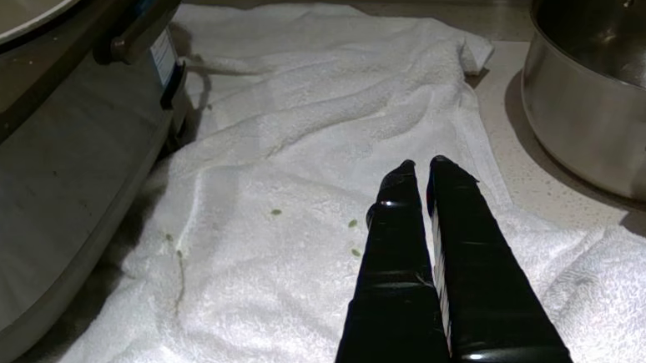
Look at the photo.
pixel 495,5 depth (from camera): 60.5 cm.
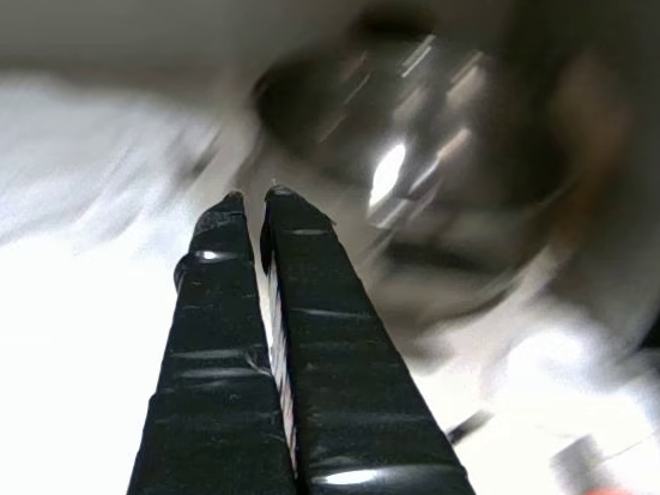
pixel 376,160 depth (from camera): 68.2 cm.
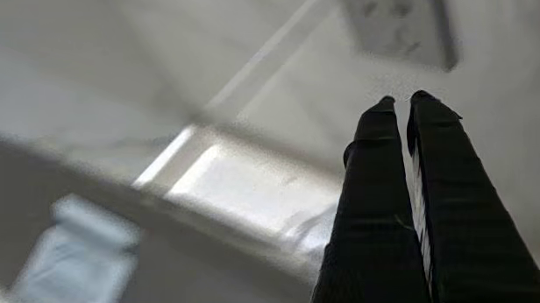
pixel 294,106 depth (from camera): 60.7 cm.
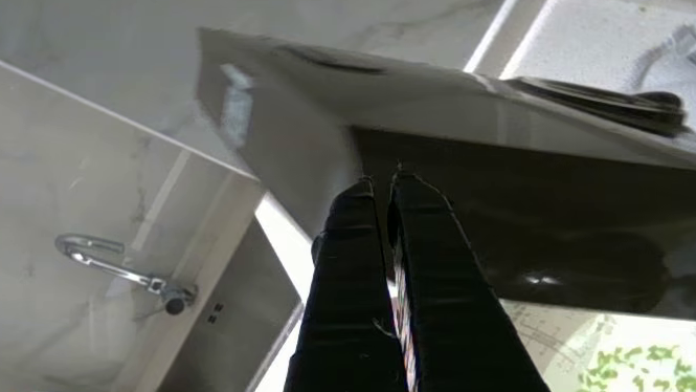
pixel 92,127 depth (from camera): 126.0 cm.
